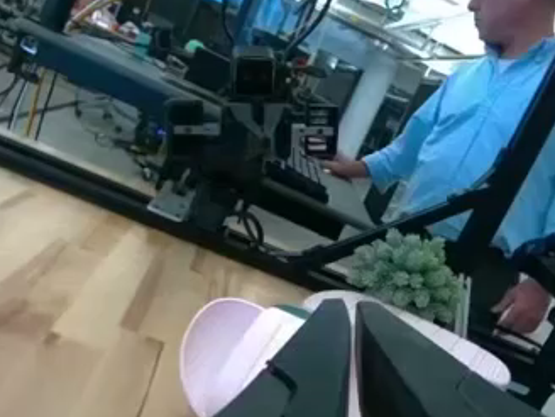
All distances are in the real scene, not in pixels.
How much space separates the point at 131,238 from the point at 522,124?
1.723ft

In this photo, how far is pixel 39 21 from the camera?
1.125 m

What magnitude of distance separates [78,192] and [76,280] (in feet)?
0.786

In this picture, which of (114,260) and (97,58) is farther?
(97,58)

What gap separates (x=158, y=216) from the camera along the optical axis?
74.7 cm

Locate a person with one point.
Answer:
(520,104)

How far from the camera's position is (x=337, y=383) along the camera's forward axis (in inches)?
2.74

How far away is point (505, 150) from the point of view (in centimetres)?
73.0

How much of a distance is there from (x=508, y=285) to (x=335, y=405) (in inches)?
33.09

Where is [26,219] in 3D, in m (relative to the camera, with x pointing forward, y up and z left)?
(0.599, -0.012, 0.269)

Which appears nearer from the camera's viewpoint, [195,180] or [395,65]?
[195,180]

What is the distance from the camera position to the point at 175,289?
1.943 ft

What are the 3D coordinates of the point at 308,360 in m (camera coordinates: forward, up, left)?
(0.077, -0.021, -0.004)

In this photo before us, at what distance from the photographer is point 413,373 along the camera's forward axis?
0.072 meters

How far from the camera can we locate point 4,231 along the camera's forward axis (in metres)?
0.556

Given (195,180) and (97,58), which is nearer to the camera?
(195,180)

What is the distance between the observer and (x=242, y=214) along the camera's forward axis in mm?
776

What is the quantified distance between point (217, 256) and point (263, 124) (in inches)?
7.13
